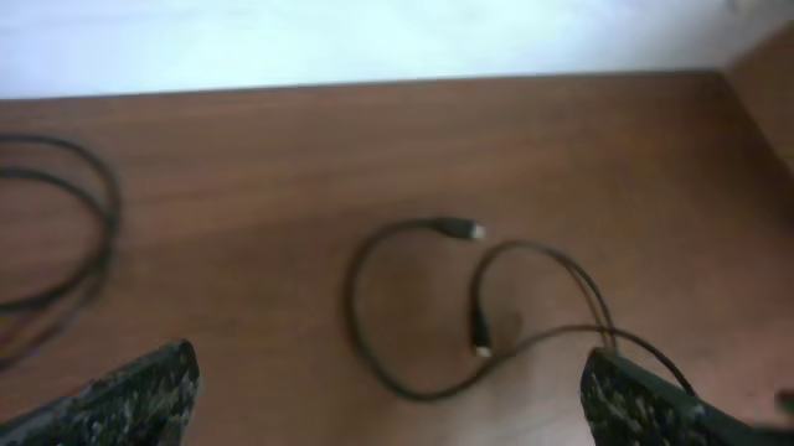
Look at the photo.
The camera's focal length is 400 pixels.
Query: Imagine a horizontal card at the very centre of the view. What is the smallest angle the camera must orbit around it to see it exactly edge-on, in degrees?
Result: 60
